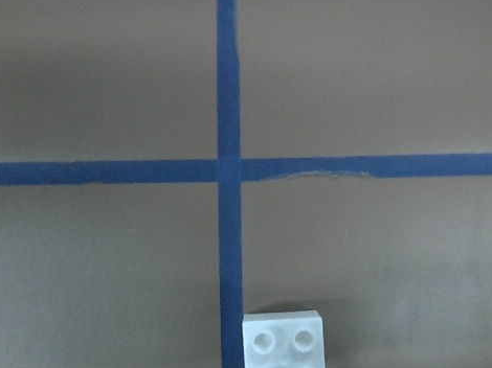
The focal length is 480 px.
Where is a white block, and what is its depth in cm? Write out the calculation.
Location: (284, 344)
Opposite edges: (244, 358), (323, 353)
Span in pixels = √((323 − 244)² + (358 − 353)²) = 79 px
Physical span ≈ 3.2 cm
Depth = focal length × physical span ÷ span in pixels = 480 × 3.2 ÷ 79 = 19.4 cm
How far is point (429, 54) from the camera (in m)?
0.21
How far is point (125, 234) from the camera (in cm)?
21.5
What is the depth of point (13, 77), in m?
0.21
